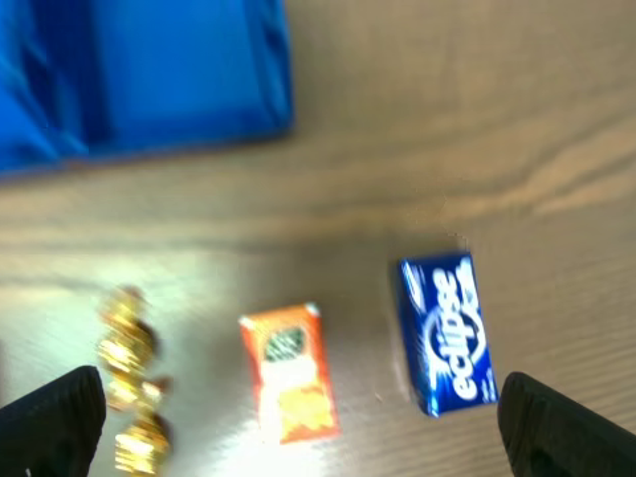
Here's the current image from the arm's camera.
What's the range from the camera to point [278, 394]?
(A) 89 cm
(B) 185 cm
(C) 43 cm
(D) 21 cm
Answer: D
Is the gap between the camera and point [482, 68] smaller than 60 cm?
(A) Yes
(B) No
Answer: A
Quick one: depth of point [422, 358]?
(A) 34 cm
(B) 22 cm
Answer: B
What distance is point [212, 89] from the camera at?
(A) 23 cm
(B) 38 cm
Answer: A
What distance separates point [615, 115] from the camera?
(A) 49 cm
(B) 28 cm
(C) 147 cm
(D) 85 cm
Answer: B
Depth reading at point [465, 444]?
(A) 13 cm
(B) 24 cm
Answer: B
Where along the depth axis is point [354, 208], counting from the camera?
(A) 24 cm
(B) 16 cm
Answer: A
